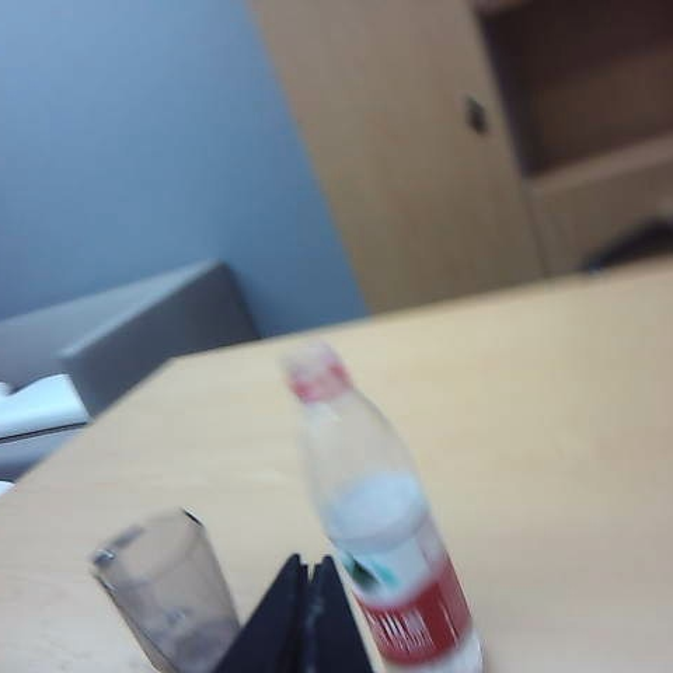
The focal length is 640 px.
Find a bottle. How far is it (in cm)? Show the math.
Location: (375, 526)
Edge pixels: (327, 536), (425, 498)
Size in the image = √((425 - 327)² + (536 - 498)²) = 105 px
True size ≈ 6.0 cm
Depth = focal length · true size / size in the image = 640 · 6.0 / 105 = 36.6 cm
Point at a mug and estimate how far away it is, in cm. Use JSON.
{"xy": [170, 586], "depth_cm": 45.3}
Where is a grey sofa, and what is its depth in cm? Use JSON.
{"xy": [147, 338], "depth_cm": 212.7}
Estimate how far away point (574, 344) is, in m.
0.76
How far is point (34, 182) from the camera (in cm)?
266.5
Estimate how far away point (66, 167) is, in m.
2.58
